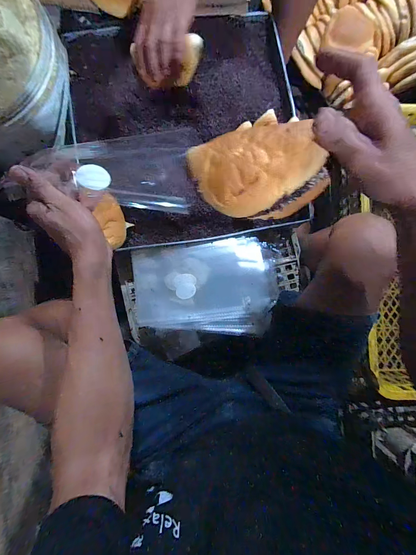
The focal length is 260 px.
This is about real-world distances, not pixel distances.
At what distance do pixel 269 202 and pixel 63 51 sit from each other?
0.527 metres

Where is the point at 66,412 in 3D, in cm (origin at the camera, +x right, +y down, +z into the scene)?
(-14.3, 13.7, 26.1)

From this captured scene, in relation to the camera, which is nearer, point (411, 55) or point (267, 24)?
point (267, 24)

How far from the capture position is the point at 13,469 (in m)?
0.485

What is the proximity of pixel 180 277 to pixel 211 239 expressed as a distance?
0.096m

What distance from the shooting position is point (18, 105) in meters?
0.446

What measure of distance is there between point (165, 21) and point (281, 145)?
15.21 inches

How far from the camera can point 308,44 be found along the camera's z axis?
73.3 centimetres

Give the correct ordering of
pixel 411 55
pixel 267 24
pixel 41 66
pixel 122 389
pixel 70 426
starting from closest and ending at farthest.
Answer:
pixel 70 426 < pixel 122 389 < pixel 41 66 < pixel 267 24 < pixel 411 55

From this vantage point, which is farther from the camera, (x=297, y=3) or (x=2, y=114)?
(x=297, y=3)

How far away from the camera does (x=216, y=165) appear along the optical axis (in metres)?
0.240

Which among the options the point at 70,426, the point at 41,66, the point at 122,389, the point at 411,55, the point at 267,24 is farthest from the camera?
the point at 411,55

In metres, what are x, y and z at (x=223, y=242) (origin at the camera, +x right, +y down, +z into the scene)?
(0.030, -0.068, 0.501)

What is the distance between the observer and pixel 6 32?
1.324ft

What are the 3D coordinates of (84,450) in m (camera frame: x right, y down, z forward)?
(-0.121, 0.169, 0.252)

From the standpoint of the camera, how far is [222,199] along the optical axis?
24.2 cm

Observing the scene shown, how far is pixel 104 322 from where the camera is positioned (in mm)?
297

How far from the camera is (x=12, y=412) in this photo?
1.645ft

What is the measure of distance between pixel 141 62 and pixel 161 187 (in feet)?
0.710

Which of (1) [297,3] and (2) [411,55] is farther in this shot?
(2) [411,55]

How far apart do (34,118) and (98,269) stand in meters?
0.383

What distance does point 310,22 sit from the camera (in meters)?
0.743

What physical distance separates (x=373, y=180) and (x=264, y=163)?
93 millimetres
